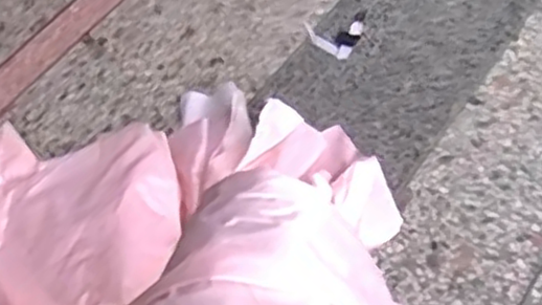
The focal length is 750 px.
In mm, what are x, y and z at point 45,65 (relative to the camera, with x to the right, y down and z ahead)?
(-337, -130, 1135)

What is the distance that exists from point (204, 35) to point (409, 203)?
1.357 feet

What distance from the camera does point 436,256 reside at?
0.930 metres

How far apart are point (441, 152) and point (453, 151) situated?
0.056ft

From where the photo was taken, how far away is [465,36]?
3.607 ft

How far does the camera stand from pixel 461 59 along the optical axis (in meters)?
1.078

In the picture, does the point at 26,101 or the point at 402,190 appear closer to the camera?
the point at 402,190

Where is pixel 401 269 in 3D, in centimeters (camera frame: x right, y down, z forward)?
(16.3, 14.6, 92.4)

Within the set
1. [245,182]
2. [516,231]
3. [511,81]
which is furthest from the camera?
[511,81]

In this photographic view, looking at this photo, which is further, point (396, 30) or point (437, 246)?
point (396, 30)

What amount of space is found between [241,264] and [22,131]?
0.696 metres

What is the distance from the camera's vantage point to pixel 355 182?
928 millimetres

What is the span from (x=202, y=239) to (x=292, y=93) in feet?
1.982

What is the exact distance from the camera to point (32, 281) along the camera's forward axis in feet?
2.862

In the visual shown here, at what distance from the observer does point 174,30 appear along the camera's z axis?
1.150 metres

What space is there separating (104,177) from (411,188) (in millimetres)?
397

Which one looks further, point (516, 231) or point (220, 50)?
point (220, 50)

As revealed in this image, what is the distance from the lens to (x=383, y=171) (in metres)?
0.995

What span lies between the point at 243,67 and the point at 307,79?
98 mm

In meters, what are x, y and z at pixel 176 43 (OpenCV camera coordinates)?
(-0.143, -0.164, 1.140)

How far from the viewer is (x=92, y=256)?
2.731 ft

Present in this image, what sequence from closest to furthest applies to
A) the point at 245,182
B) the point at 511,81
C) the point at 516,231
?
the point at 245,182
the point at 516,231
the point at 511,81

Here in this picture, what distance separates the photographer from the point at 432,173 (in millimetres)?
991
